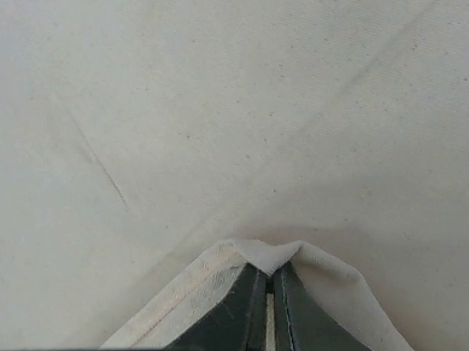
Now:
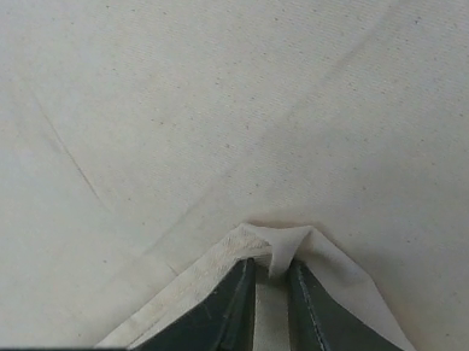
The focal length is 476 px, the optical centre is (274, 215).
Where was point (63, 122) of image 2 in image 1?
[96, 136]
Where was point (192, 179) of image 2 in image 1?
[215, 186]
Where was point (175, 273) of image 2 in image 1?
[197, 272]
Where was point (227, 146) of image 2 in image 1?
[247, 156]
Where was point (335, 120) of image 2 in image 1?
[344, 133]
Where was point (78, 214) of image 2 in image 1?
[108, 219]
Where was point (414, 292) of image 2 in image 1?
[414, 284]
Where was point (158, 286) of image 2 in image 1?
[181, 284]
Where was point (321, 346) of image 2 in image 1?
on the gripper
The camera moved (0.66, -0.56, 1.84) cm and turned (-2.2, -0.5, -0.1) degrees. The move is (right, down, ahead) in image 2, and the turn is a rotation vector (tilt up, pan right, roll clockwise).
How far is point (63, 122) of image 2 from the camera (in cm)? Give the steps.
Same point in image 1: (96, 136)
Lens distortion: small
Corrected for the turn = (96, 136) rotated by (2.2, 0.5, 0.1) degrees = (100, 117)
Disparity in x = 100 - 63 = 37 px
Pixels from centre = 100 - 274 = -174 px
Depth = (focal length * move right - pixels from centre * move ahead) / disparity = (476 * 0.66 - (-174) * 1.84) / 37 = (314.16 - (-320.16)) / 37 = 634.32 / 37 = 17.1 cm
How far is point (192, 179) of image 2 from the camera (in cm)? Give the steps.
Same point in image 1: (215, 186)
Lens distortion: small
Corrected for the turn = (215, 186) rotated by (2.2, 0.5, 0.1) degrees = (219, 168)
Disparity in x = 219 - 192 = 27 px
Pixels from centre = 219 - 274 = -55 px
Depth = (focal length * move right - pixels from centre * move ahead) / disparity = (476 * 0.66 - (-55) * 1.84) / 27 = (314.16 - (-101.2)) / 27 = 415.36 / 27 = 15.4 cm
